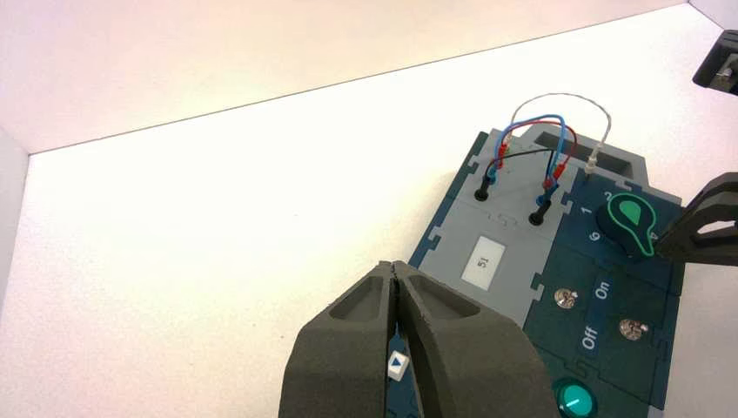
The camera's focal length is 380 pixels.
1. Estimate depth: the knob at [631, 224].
33.7 centimetres.
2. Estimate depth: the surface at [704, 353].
36.8 centimetres.
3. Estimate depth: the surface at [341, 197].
48.1 centimetres.
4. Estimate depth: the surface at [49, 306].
41.6 centimetres.
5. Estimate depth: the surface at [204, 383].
37.1 centimetres.
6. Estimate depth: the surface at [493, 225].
36.4 centimetres.
